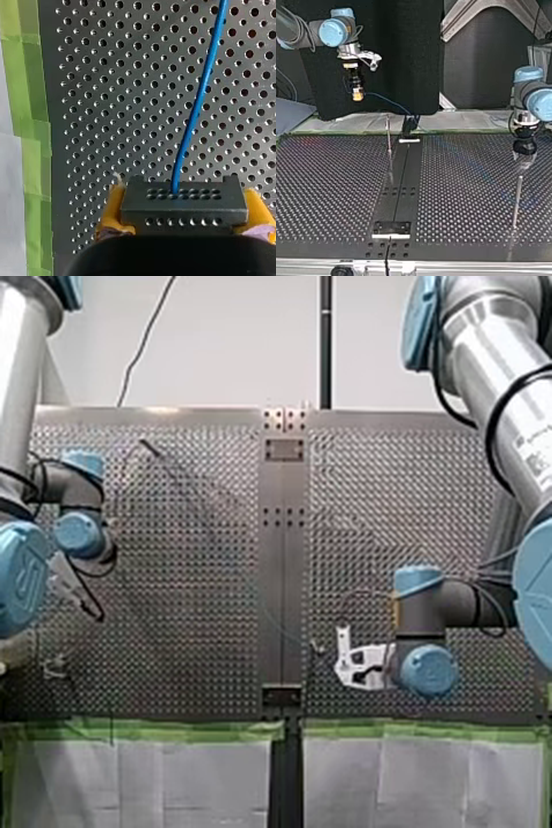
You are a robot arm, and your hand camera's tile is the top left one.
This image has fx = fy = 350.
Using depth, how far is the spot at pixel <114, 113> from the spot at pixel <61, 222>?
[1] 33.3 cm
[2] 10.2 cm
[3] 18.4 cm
[3]
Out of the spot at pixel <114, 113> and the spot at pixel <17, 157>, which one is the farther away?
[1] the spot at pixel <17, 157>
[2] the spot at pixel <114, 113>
[1]
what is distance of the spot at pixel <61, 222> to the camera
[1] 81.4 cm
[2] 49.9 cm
[2]
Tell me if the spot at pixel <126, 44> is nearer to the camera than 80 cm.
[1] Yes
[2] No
[1]
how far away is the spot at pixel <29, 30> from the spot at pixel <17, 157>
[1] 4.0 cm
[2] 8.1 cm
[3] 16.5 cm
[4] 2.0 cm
[3]
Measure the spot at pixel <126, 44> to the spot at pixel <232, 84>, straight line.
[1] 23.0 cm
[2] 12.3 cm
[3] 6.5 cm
[2]
